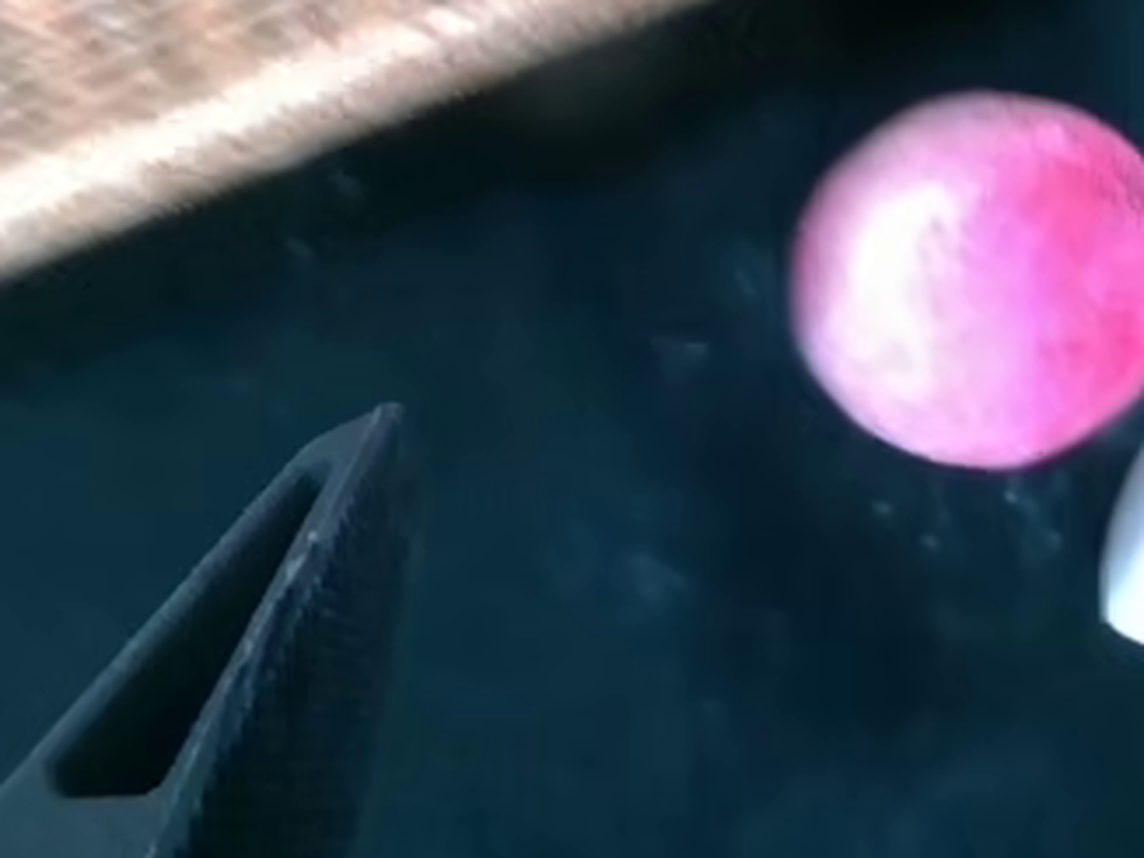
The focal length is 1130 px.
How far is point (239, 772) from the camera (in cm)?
7.6
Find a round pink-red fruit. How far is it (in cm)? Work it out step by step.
Location: (984, 243)
Edge pixels: (986, 96), (986, 467)
Apparent span = 467 - 96 = 371 px
Physical span ≈ 6.5 cm
Depth = focal length * physical span / apparent span = 1130 * 6.5 / 371 = 19.8 cm
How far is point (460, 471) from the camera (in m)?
0.247
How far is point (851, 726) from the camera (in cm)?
27.4
